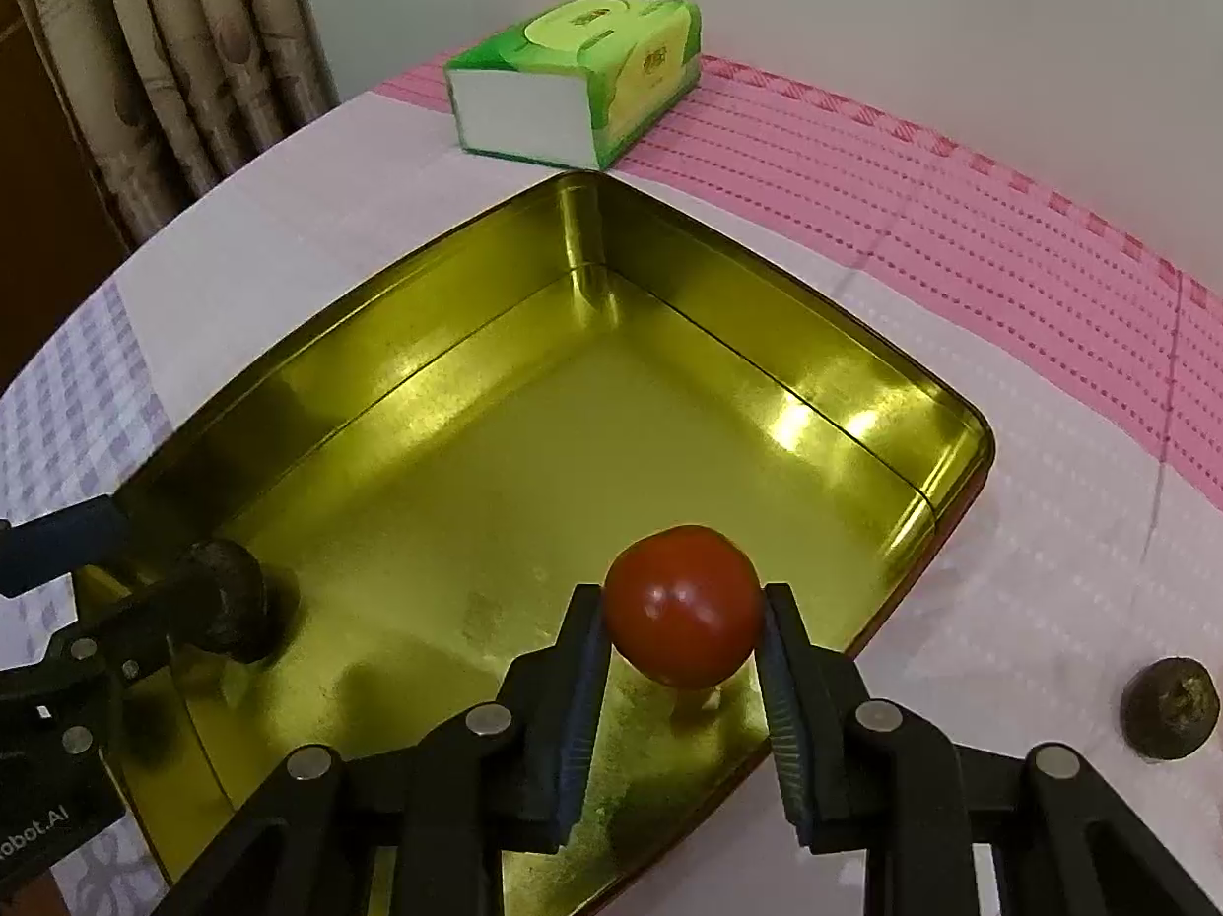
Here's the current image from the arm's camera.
Which of the red tomato at pixel (684, 605) or the green tissue pack at pixel (577, 76) is the shorter distance from the camera?
=> red tomato
Hey, how wide's the red tomato at pixel (684, 605)? Answer in cm. Number only.
=> 3.0
